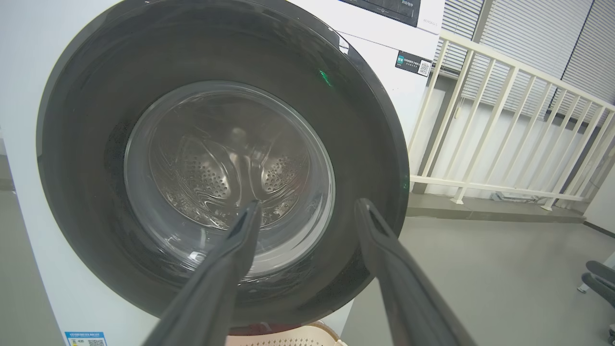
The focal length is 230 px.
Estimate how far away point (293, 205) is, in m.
0.431
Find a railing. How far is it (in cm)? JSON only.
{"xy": [539, 180], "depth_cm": 197.3}
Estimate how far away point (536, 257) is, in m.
1.335
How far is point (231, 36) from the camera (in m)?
0.252
